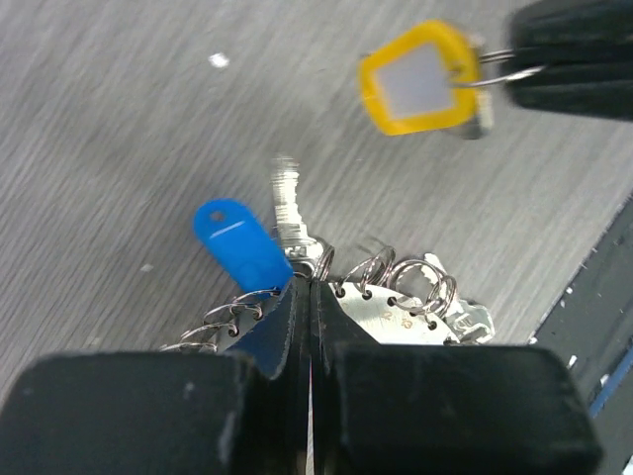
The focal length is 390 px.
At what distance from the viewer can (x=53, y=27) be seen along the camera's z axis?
0.408 feet

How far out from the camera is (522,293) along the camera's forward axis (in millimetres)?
187

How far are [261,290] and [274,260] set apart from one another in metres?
0.01

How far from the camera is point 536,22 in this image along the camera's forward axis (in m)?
0.06

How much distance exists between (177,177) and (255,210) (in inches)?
1.21

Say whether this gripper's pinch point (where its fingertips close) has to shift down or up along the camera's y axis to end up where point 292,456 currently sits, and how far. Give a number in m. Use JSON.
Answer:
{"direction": "down", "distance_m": 0.022}

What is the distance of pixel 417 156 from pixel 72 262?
0.455ft

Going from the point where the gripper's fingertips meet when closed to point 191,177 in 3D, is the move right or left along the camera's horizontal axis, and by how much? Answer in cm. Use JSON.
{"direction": "left", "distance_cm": 4.3}

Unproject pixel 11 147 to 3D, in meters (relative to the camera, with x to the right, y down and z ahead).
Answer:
(-0.102, -0.031, 0.128)

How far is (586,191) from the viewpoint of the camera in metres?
0.18

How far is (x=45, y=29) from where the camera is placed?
12.4cm

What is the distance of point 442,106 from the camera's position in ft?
0.27

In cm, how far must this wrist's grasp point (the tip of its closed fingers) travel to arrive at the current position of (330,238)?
2.3

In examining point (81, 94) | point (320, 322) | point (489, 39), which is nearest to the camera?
point (320, 322)

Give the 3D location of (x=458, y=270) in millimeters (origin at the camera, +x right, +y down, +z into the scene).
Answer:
(64, 14, 176)

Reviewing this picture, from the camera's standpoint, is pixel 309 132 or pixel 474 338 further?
pixel 474 338

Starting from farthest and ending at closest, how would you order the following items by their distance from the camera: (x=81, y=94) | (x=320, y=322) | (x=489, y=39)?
(x=489, y=39), (x=81, y=94), (x=320, y=322)

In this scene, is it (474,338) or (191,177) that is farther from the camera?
(474,338)

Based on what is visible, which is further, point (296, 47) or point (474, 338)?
point (474, 338)

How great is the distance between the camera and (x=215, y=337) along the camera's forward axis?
15.3cm

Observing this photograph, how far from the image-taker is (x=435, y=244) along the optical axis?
0.561 feet

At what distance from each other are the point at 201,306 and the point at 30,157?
78mm

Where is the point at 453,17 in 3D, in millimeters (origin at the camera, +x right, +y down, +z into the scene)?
(54, -89, 153)

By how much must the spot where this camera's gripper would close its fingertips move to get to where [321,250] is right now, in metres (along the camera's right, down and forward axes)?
(0.005, -0.014, 0.009)

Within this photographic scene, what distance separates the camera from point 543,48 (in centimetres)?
6.0

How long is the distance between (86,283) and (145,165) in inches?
1.91
